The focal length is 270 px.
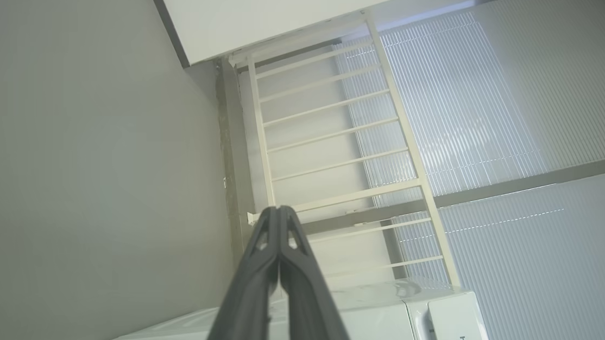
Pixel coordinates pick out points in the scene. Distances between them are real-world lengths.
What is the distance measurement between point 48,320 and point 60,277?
82mm

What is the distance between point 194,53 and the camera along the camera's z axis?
4.047ft

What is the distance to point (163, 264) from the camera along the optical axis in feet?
2.667

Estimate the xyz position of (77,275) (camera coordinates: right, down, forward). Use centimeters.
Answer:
(-50.2, 23.7, 54.8)

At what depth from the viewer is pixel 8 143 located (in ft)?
1.545

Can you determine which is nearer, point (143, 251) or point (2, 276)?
point (2, 276)

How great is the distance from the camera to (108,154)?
71.4 centimetres

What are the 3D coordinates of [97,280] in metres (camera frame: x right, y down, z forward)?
(-0.487, 0.264, 0.589)

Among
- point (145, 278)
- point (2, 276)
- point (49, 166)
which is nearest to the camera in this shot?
point (2, 276)

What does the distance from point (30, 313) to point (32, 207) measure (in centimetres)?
20.3

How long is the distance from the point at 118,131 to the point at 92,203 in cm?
25.1

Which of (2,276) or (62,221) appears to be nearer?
(2,276)

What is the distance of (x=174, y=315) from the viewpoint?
0.800 m

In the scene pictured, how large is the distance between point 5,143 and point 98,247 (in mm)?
300

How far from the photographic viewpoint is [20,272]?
439 mm

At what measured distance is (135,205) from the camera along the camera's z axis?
0.765 metres

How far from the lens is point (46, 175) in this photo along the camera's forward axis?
53.1 cm
